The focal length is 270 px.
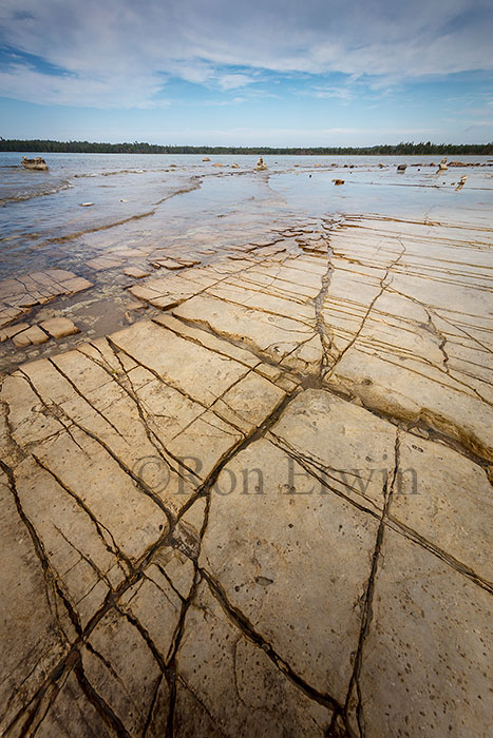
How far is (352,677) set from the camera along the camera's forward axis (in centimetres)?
92

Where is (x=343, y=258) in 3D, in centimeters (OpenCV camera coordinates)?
(171, -194, 474)

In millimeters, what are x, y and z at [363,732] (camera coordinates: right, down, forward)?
(364, 1129, 835)

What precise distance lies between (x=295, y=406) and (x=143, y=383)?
1.21 m

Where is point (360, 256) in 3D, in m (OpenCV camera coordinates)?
(2.02, -2.00, 4.77)

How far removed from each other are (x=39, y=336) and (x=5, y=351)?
30 centimetres

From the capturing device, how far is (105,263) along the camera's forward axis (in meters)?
4.72

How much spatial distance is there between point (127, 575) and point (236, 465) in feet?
2.27

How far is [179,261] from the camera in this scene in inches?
185

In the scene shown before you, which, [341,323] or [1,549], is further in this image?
[341,323]

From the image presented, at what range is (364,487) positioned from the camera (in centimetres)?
144

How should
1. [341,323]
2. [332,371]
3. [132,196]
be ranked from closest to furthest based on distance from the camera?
[332,371] < [341,323] < [132,196]

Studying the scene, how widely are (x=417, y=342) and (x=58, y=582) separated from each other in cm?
303

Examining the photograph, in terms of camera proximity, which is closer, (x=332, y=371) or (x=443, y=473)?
(x=443, y=473)

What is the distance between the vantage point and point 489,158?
50.0 m

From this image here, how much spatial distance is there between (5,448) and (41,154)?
270 ft

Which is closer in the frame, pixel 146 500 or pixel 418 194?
pixel 146 500

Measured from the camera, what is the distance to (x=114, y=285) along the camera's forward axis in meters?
3.91

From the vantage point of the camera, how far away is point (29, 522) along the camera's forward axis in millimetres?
1326

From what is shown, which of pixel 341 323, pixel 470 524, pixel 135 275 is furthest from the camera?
pixel 135 275

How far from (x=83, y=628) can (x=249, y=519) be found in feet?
2.46

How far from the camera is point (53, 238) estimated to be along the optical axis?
6.01m

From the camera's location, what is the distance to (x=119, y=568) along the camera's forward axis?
1185 mm
